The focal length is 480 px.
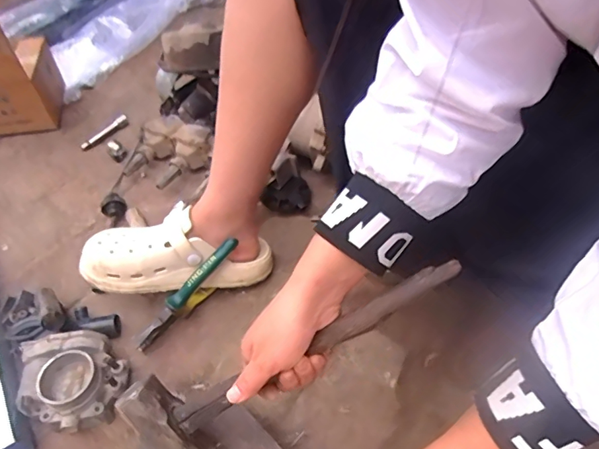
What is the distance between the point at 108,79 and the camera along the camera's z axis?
108.1 cm

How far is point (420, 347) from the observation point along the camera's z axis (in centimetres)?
62.5

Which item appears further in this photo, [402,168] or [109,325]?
[109,325]

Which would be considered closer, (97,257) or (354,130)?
(354,130)

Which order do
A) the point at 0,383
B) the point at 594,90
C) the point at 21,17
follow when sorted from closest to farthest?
1. the point at 594,90
2. the point at 0,383
3. the point at 21,17

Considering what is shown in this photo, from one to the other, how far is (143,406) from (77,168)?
58.6 cm

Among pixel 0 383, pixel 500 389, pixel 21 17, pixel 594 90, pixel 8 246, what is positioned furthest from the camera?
pixel 21 17

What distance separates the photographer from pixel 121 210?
774 mm

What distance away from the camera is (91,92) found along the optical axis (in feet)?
3.40

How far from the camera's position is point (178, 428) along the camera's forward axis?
44.8cm

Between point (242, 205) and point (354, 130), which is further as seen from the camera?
point (242, 205)

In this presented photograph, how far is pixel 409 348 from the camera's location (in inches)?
24.57

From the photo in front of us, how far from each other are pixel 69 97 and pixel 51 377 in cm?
67.8

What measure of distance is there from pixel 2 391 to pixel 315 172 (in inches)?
21.13

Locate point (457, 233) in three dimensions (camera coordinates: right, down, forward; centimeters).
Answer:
(14.5, 0.8, 43.7)

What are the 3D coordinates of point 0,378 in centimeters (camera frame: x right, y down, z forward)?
(-36.1, 18.6, 57.2)

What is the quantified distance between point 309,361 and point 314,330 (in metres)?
0.03

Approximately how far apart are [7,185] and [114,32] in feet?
1.65

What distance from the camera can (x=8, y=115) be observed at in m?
0.94

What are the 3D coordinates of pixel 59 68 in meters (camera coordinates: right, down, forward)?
(-0.521, -0.339, 1.041)

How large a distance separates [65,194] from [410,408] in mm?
667

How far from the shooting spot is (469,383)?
595 millimetres

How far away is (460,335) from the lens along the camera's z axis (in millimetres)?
628
